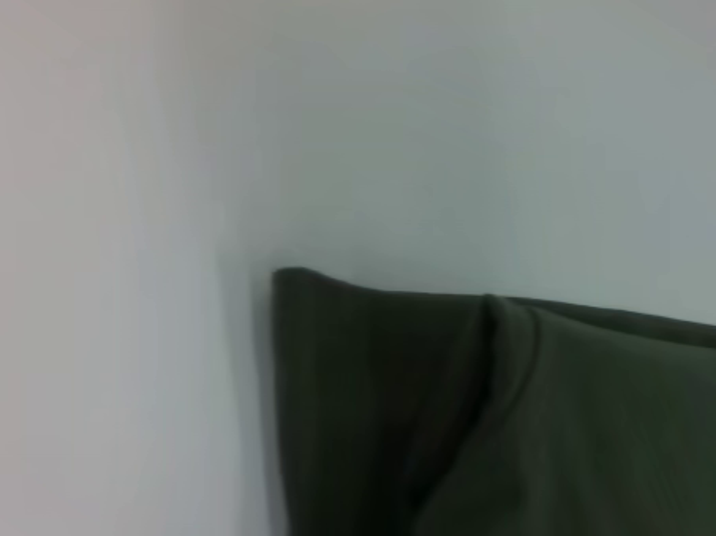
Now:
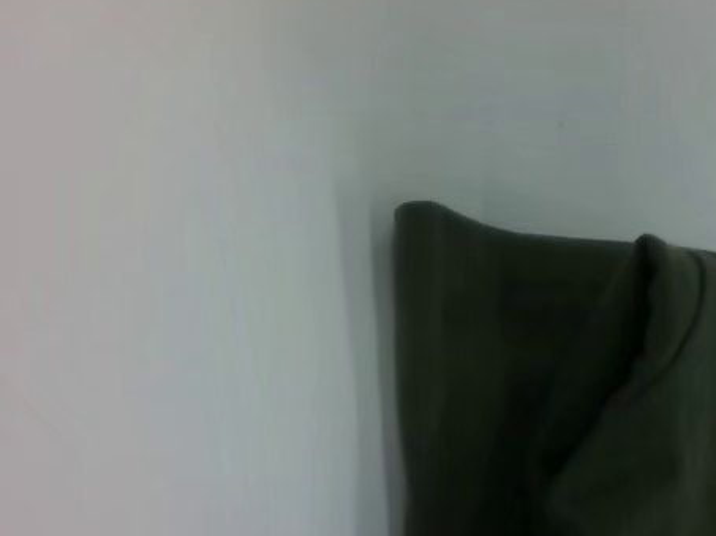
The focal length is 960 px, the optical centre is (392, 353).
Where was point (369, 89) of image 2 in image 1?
[246, 167]
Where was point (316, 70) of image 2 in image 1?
[198, 152]
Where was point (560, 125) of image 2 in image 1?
[421, 194]
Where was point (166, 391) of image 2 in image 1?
[63, 445]
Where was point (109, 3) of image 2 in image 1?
[5, 99]
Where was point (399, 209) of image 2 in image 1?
[274, 274]
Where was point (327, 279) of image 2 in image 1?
[212, 338]
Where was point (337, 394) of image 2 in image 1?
[222, 441]
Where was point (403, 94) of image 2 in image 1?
[278, 170]
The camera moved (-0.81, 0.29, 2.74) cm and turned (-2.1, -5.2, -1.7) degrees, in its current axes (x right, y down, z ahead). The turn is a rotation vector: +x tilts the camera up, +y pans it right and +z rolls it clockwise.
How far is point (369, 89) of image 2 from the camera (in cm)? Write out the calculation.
Same point in image 1: (246, 167)
Lens distortion: small
With the camera's turn undone = (246, 167) rotated by (2.1, 5.2, 1.7) degrees = (339, 129)
Disparity in y = 129 - 89 = 40 px
Pixels from centre = 129 - 353 = -224 px
Depth = (focal length × move down - pixels from centre × move ahead) / disparity = (960 × 0.29 - (-224) × 2.74) / 40 = (278.4 - (-613.76)) / 40 = 892.16 / 40 = 22.3 cm
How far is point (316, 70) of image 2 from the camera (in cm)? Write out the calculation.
Same point in image 1: (198, 152)
Lens distortion: small
With the camera's turn undone = (198, 152) rotated by (2.1, 5.2, 1.7) degrees = (293, 114)
Disparity in y = 114 - 70 = 44 px
Pixels from centre = 114 - 353 = -239 px
Depth = (focal length × move down - pixels from centre × move ahead) / disparity = (960 × 0.29 - (-239) × 2.74) / 44 = (278.4 - (-654.86)) / 44 = 933.26 / 44 = 21.2 cm
